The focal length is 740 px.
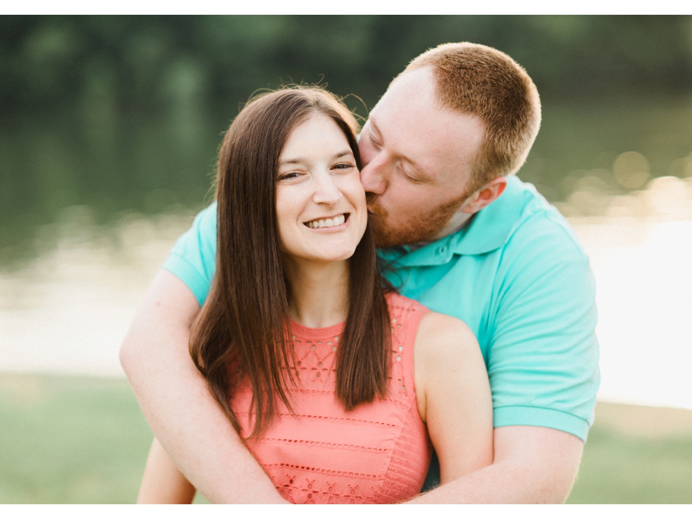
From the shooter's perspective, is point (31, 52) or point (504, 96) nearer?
point (504, 96)

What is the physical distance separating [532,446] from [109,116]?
1179 inches

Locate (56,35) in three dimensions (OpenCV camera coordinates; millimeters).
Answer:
(-7972, -6160, 20209)

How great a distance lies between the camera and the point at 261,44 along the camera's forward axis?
23825 millimetres

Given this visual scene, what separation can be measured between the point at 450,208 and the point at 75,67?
2264 centimetres

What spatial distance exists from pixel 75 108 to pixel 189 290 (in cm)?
2899

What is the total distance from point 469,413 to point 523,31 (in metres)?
24.0

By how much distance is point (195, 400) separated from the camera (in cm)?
242

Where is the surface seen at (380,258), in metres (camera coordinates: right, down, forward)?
(0.13, 0.00, 2.90)

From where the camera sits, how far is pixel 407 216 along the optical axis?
292cm

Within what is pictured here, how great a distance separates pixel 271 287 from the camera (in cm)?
246

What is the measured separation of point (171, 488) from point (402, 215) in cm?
137

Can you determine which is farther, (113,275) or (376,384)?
(113,275)

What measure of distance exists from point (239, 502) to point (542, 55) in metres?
23.8

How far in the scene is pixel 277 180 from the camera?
2.36 metres

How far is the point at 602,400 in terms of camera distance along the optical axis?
5.58m

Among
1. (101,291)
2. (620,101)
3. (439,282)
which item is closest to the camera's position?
(439,282)

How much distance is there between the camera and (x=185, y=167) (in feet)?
69.9

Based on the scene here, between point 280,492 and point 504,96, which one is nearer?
point 280,492

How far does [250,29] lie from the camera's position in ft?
79.2

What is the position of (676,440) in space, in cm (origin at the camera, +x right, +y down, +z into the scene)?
(214, 117, 481)

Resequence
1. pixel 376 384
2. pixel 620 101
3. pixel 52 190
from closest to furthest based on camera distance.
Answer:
pixel 376 384 < pixel 52 190 < pixel 620 101

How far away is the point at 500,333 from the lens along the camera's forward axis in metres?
2.65
